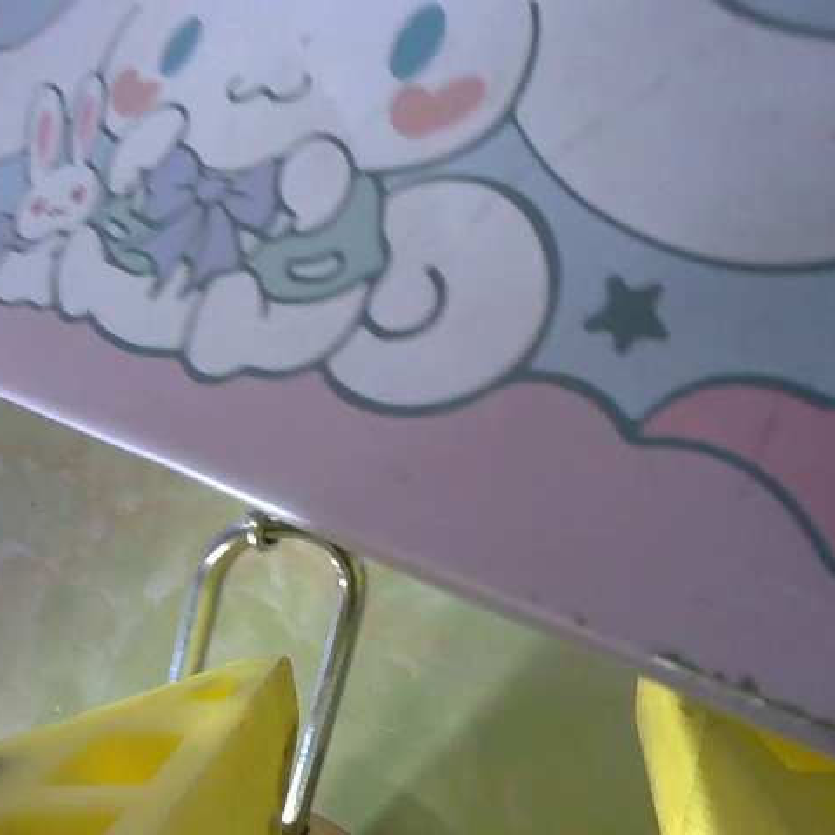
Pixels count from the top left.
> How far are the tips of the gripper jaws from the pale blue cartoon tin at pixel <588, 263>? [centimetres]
Around 6.3 cm
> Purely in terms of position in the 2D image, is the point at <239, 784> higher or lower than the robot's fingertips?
Lower
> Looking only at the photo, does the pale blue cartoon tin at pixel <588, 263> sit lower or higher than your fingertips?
Higher
